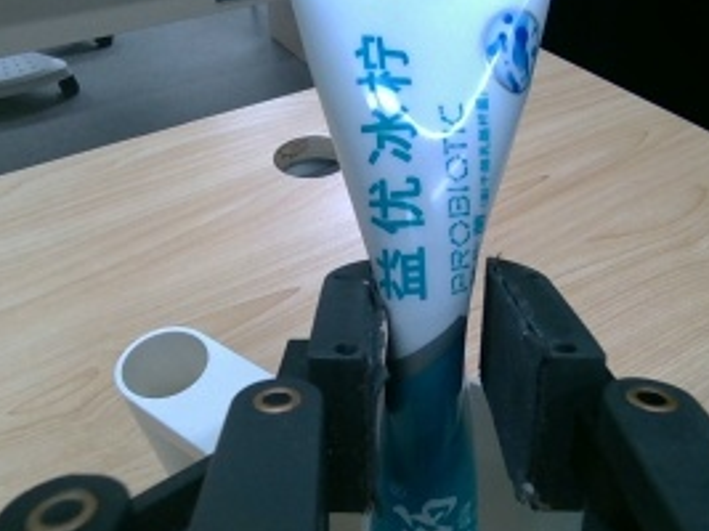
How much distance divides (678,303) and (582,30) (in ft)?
4.36

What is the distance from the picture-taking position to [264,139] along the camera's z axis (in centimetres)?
39.2

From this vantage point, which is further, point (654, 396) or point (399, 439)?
point (399, 439)

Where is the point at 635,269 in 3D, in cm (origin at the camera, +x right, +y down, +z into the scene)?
(14.5, 0.2, 29.2)

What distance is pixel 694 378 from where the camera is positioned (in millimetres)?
242

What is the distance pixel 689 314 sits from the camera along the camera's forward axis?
26.9 centimetres

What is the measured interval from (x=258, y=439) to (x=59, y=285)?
0.27 meters

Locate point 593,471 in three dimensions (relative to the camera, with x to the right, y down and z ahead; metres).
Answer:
(0.031, 0.027, 0.073)

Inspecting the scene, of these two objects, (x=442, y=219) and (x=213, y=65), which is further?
(x=213, y=65)

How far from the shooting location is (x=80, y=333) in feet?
0.88

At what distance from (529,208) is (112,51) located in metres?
2.00

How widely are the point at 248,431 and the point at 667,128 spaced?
416mm

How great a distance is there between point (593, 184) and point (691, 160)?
0.08m

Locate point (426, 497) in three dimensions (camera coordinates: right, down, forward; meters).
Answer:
(0.012, 0.038, 0.094)

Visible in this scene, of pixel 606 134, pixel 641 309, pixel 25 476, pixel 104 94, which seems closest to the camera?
pixel 25 476

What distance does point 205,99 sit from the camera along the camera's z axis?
1.71 meters

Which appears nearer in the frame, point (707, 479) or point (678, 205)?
point (707, 479)

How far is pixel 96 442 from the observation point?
0.23m

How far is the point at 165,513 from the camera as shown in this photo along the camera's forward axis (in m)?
0.07

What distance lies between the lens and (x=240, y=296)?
28.5cm

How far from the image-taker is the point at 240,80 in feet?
5.92

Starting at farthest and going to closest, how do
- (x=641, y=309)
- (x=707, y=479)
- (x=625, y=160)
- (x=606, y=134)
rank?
1. (x=606, y=134)
2. (x=625, y=160)
3. (x=641, y=309)
4. (x=707, y=479)

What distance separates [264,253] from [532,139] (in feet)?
0.66
